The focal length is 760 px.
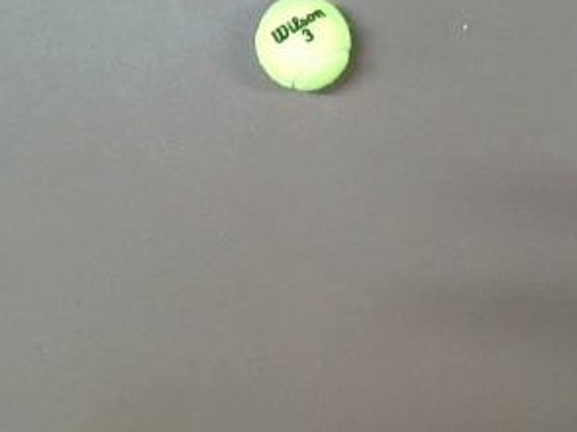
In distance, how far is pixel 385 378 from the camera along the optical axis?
2.071ft

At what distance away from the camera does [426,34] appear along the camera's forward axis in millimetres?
579

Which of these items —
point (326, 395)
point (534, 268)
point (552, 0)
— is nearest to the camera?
point (552, 0)

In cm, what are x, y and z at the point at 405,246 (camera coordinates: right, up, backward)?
(9.5, -2.5, -61.0)

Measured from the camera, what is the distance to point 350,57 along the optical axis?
0.589m

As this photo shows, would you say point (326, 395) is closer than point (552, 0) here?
No

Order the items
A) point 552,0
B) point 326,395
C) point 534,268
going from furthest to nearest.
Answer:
1. point 326,395
2. point 534,268
3. point 552,0

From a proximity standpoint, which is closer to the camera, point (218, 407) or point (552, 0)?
point (552, 0)

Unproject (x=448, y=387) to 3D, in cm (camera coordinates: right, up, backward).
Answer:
(13.4, -14.4, -62.6)

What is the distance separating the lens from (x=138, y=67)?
61.2 centimetres

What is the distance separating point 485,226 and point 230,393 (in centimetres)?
25.5

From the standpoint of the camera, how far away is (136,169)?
2.056ft

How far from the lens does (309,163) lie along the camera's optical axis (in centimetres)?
60.8

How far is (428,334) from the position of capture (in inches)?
24.42

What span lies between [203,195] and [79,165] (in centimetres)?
10.2

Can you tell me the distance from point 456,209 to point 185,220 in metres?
0.218

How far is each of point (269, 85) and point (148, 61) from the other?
97mm

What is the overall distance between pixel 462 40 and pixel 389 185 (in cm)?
12.6

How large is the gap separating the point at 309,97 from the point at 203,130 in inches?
3.47

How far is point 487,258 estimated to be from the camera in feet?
1.977

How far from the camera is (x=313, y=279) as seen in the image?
2.049ft

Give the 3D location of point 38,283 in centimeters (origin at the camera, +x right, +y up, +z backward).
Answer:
(-20.4, -5.6, -65.4)
